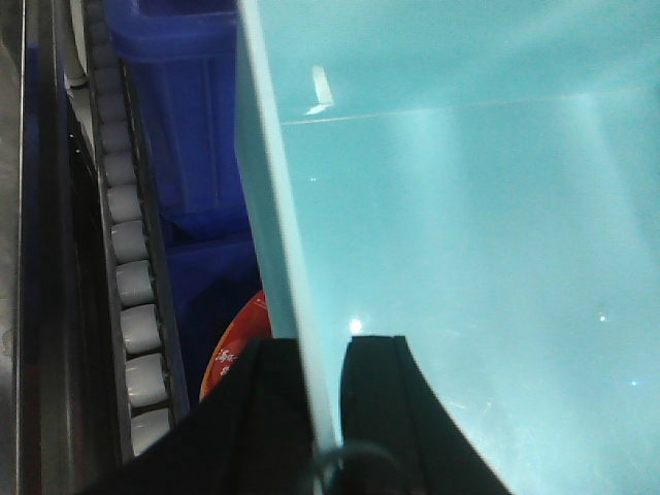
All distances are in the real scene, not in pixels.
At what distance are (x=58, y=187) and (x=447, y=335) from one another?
303mm

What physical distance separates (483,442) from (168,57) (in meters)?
0.231

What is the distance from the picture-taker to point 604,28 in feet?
0.746

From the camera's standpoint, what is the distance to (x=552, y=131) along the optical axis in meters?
0.258

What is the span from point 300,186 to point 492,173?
9.2 cm

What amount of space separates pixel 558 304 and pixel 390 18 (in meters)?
0.146

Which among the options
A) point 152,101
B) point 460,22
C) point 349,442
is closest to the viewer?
point 349,442

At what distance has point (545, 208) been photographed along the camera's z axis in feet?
0.801

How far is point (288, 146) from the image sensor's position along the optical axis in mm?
235

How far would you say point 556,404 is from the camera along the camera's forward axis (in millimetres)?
221

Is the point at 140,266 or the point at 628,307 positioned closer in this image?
the point at 628,307

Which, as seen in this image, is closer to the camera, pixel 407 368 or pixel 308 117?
pixel 407 368

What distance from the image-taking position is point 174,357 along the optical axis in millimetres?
348

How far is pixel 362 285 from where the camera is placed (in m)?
0.219

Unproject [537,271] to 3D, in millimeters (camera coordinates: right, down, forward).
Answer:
(100, 21, 235)

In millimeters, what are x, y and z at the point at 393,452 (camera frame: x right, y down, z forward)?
(11, 32, 72)

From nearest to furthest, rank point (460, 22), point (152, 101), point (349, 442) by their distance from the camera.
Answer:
point (349, 442) < point (460, 22) < point (152, 101)

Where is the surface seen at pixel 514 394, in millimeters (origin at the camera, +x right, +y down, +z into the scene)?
(83, 72, 218)

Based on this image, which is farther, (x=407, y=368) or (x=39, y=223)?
(x=39, y=223)

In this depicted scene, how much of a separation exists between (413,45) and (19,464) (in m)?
0.297

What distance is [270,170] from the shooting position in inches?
4.71

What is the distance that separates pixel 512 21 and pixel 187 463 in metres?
0.207

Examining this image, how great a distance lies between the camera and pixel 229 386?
9.0 cm
